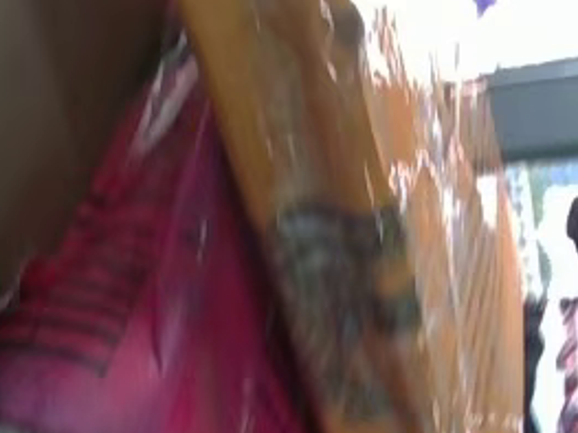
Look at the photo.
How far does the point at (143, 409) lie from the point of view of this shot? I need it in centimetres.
8.2 centimetres
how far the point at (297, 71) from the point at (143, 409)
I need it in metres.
0.035 metres
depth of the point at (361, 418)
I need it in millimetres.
108 millimetres
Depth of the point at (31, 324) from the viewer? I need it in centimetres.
8.7 centimetres
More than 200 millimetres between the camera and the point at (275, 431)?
nope
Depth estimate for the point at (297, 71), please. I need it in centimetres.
8.2 centimetres
